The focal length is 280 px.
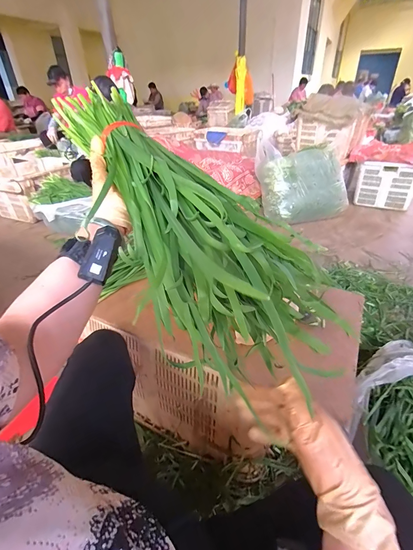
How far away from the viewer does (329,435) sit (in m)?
0.278

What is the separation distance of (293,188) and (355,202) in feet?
3.081

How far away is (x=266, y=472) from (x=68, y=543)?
0.717 meters

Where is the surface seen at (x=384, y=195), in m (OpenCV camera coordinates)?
(1.495, -0.665, 2.392)

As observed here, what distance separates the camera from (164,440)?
82.4 centimetres

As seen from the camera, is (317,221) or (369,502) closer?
(369,502)

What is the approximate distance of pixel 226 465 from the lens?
0.750 metres

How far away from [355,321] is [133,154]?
667 mm

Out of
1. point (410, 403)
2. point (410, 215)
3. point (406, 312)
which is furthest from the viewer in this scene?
point (410, 215)

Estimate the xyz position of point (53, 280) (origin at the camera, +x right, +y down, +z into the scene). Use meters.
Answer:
(-0.190, 0.007, 0.353)

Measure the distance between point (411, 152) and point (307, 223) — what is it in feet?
3.417

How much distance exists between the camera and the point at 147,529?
0.275 m

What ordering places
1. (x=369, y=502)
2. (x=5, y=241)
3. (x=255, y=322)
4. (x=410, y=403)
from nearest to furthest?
(x=369, y=502), (x=255, y=322), (x=410, y=403), (x=5, y=241)

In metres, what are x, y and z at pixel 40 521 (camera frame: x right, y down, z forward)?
(-0.110, 0.164, 0.189)

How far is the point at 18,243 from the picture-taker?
2089 mm

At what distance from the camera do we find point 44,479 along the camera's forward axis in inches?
8.98

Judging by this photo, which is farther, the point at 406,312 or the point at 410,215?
the point at 410,215

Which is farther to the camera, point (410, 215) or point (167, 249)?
point (410, 215)

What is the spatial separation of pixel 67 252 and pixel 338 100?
2.554 m

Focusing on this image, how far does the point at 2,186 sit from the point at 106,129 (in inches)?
85.66

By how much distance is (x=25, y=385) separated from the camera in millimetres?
309

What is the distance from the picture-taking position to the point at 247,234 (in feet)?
1.054

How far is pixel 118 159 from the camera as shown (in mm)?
376
